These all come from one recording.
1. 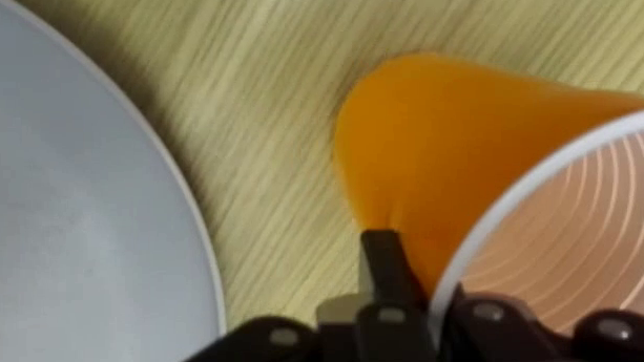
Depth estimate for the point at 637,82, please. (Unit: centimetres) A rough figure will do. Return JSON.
{"estimate_cm": 27}
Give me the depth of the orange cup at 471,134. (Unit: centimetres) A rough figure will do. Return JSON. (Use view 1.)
{"estimate_cm": 16}
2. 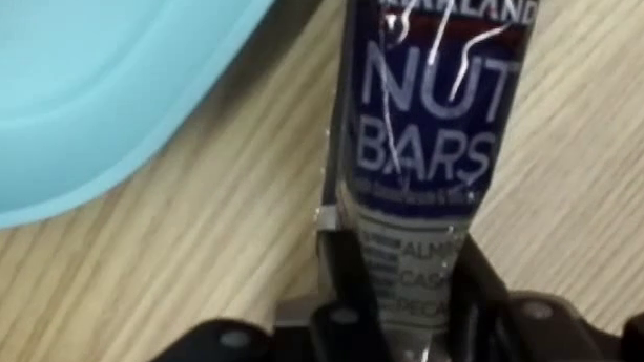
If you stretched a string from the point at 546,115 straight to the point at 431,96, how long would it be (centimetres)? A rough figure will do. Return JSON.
{"estimate_cm": 7}
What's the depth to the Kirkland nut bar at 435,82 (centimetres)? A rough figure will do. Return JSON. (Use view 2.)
{"estimate_cm": 14}
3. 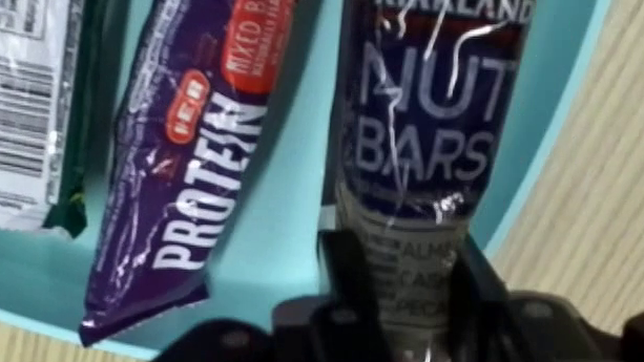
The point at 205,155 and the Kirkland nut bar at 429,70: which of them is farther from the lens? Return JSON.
{"estimate": "point at 205,155"}
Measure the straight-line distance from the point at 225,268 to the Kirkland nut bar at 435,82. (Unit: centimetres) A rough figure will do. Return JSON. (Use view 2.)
{"estimate_cm": 9}
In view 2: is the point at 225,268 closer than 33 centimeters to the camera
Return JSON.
{"estimate": true}
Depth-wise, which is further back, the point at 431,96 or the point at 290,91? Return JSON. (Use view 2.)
{"estimate": "point at 290,91"}
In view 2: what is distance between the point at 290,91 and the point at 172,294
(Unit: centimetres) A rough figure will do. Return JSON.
{"estimate_cm": 7}
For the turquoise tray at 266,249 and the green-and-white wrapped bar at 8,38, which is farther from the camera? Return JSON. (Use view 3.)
{"estimate": "turquoise tray"}
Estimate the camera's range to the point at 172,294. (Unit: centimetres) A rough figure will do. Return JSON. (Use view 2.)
{"estimate_cm": 21}
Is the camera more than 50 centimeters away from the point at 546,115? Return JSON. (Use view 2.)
{"estimate": false}
